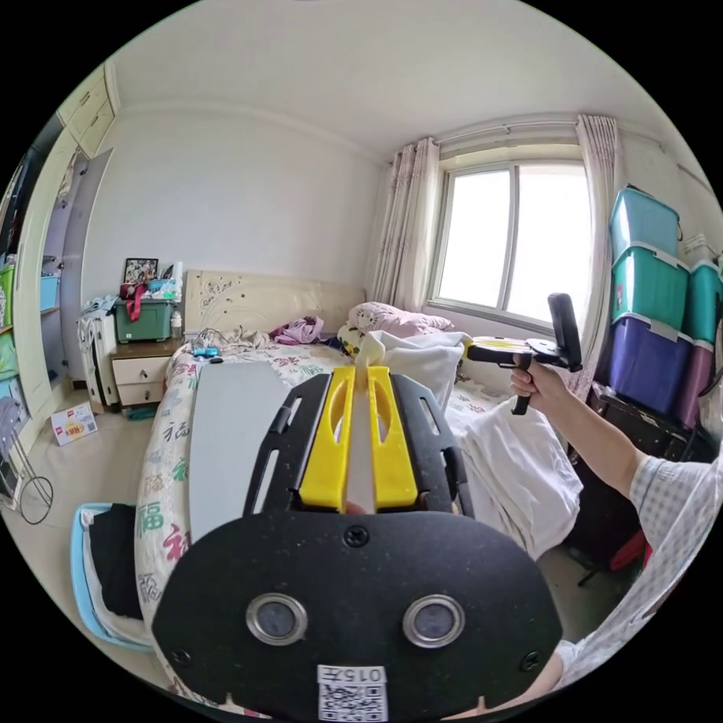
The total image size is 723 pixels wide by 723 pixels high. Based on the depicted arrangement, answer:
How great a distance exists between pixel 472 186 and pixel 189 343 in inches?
115.99

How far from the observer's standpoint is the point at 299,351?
1801mm

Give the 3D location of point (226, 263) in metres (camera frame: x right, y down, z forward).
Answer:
(-1.263, -0.916, 1.725)

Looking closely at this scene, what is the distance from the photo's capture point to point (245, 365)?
130.5 cm

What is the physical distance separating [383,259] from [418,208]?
654 mm

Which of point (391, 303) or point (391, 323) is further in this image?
point (391, 303)

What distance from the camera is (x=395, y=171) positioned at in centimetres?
196.8

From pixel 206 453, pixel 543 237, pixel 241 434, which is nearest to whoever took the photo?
pixel 206 453

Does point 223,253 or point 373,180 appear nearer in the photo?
point 223,253

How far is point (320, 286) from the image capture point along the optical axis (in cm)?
235.5

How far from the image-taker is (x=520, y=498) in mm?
362

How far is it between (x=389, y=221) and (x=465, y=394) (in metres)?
1.921

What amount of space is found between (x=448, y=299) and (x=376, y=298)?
775 millimetres

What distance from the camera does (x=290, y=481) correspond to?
0.209ft

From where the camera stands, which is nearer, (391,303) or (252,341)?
(252,341)

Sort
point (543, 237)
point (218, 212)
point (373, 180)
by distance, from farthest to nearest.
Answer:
point (373, 180) → point (218, 212) → point (543, 237)

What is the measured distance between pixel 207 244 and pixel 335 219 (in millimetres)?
1382

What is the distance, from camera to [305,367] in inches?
58.33

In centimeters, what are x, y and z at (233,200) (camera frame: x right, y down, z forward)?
(-120.9, -151.3, 155.1)

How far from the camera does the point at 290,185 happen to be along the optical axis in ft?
5.865

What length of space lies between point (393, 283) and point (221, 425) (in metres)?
2.022

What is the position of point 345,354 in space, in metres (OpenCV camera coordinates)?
(-0.141, -0.065, 1.915)

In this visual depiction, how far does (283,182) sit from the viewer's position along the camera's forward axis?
1.742 m
